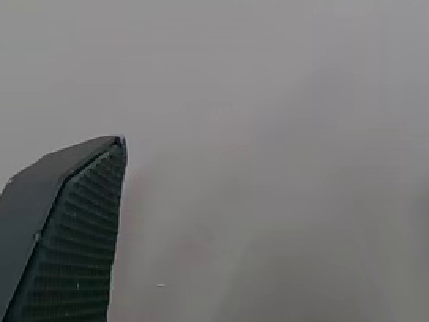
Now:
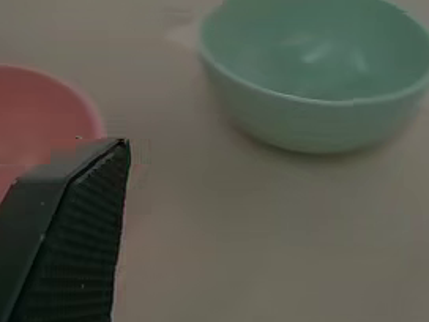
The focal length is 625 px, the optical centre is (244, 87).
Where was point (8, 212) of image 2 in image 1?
on the gripper
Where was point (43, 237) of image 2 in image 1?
on the gripper
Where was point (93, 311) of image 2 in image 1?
on the gripper
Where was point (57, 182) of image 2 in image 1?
on the gripper
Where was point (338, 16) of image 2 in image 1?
out of view
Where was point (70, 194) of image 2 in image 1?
on the gripper
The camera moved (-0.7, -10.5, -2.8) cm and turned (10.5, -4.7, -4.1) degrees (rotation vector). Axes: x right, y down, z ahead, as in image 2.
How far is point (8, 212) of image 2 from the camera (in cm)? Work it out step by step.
Same point in image 1: it moves with the camera, so can't triangulate
Depth ≈ 7.1 cm
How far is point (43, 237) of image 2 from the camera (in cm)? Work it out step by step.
Same point in image 1: it moves with the camera, so can't triangulate
Depth ≈ 6.7 cm
